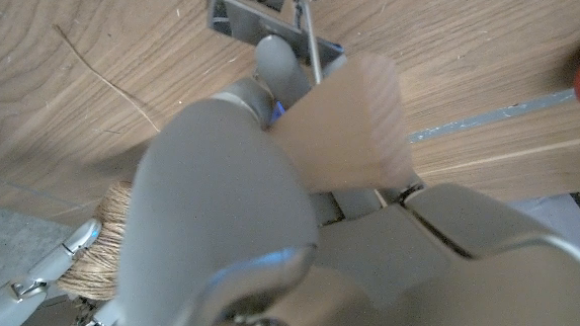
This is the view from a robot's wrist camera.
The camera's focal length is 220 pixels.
Q1. So is the spot at pixel (160, 120) further from the camera than 100 millimetres, would you say?
A1. Yes

Q2. What is the distance between the camera and the spot at pixel (332, 41)? Tell me briefly.
A2. Close to 200 millimetres.

Q3. Does the spot at pixel (362, 4) appear closer to the camera than the spot at pixel (191, 41) in this picture?
A3. Yes

Q4. From where this photo was taken, how far away is the spot at pixel (451, 51)? Tell me briefly.
A4. Roughly 201 millimetres.

Q5. Please report the distance between the lens and the spot at pixel (526, 149). Answer in a sentence.
A5. Its depth is about 301 millimetres.

Q6. What's the depth of the spot at pixel (552, 109) in this frame? Tell me briefly.
A6. 246 millimetres, roughly.

